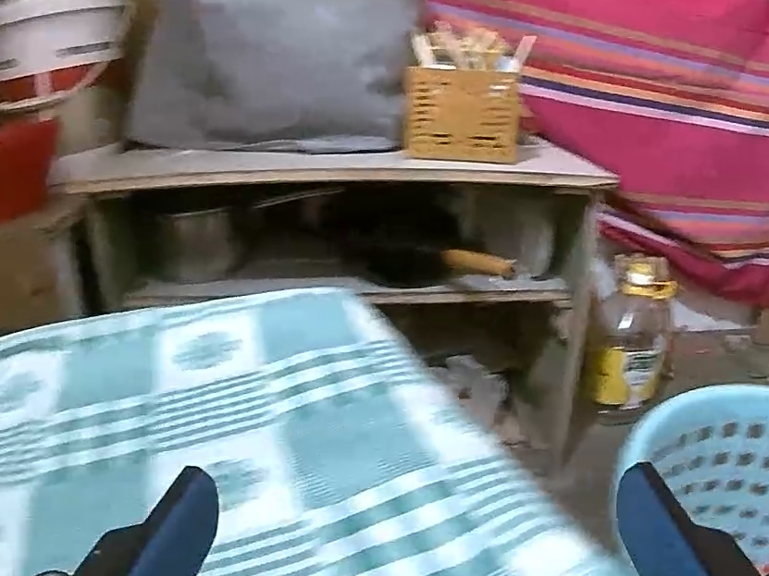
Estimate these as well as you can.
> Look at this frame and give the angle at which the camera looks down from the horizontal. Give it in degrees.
25°
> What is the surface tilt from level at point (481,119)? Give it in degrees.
84°
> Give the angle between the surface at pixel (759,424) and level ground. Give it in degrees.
80°
